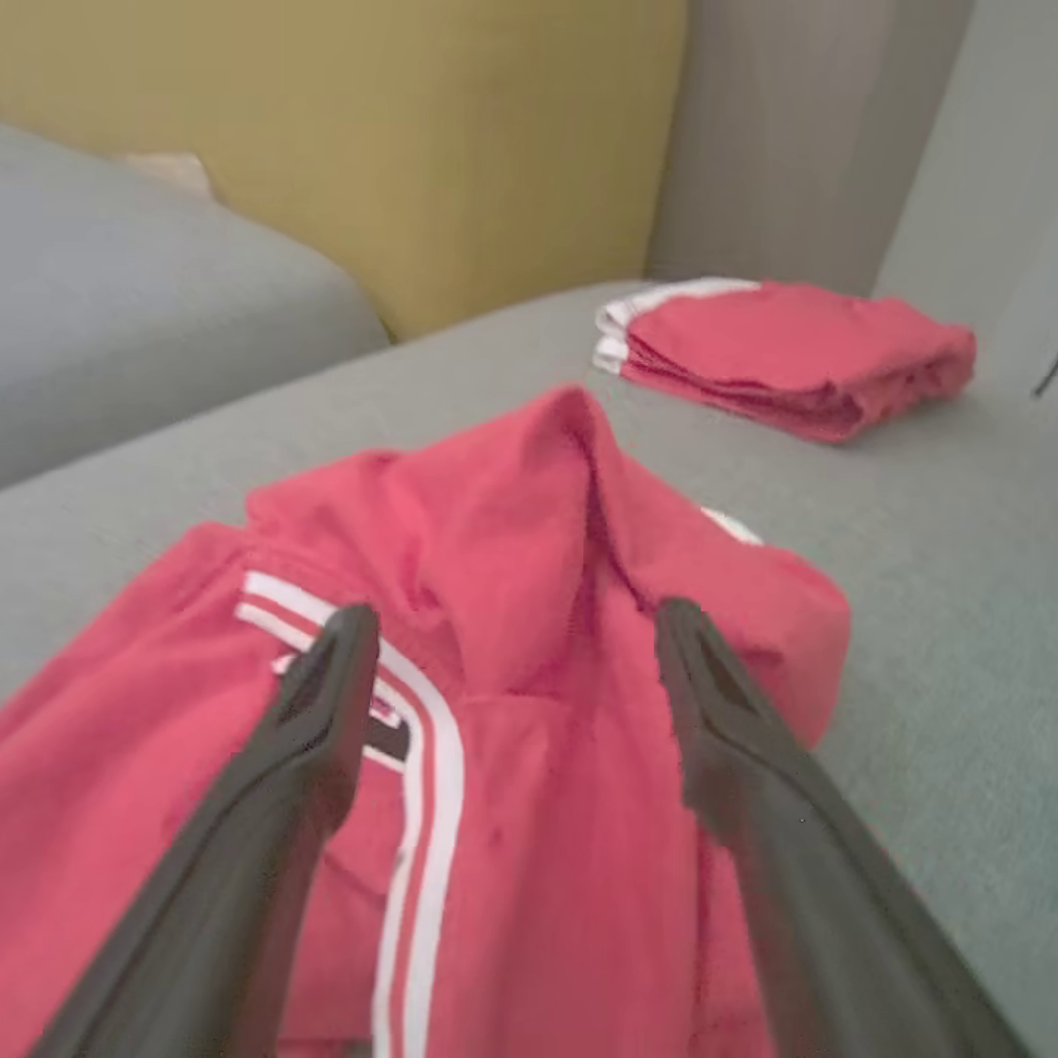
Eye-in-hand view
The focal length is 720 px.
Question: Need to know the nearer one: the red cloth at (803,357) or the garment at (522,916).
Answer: the garment

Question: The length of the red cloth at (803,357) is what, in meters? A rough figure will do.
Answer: about 0.20 meters

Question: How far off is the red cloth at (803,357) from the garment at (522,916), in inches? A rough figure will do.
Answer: about 13 inches

